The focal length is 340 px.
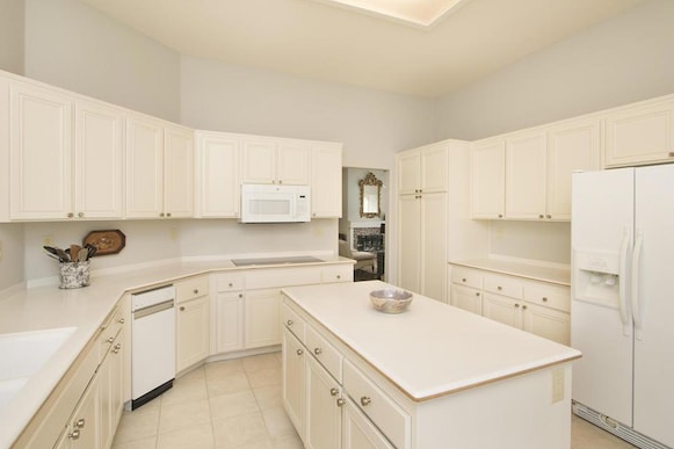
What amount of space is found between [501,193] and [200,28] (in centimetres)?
334

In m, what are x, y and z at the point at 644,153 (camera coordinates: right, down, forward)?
(2.19, -0.50, 2.37)

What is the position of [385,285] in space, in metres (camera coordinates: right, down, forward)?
(0.34, 0.43, 2.36)

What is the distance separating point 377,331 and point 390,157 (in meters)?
3.48

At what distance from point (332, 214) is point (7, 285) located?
278 cm

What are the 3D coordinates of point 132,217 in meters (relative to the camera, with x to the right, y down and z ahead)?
(-1.65, -0.06, 2.72)

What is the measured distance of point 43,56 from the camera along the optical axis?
2.43 m

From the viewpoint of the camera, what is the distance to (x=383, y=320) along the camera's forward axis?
1680 millimetres

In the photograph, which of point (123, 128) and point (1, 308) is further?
point (123, 128)

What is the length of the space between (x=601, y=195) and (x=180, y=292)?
3.27 m

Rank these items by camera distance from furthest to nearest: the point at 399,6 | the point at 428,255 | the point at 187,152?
the point at 428,255
the point at 187,152
the point at 399,6

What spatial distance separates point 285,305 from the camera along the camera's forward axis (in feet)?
7.50

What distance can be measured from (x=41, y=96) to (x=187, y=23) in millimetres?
1428

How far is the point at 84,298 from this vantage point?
2.10m

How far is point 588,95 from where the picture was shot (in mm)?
3017

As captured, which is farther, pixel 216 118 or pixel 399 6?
pixel 216 118

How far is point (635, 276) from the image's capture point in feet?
6.65

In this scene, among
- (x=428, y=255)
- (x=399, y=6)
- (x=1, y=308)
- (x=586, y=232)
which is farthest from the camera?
(x=428, y=255)

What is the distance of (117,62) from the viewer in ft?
9.61

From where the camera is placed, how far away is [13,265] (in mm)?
2195

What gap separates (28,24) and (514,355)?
3591 millimetres

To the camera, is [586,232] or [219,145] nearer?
[586,232]

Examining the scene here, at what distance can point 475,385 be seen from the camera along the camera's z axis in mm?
1084
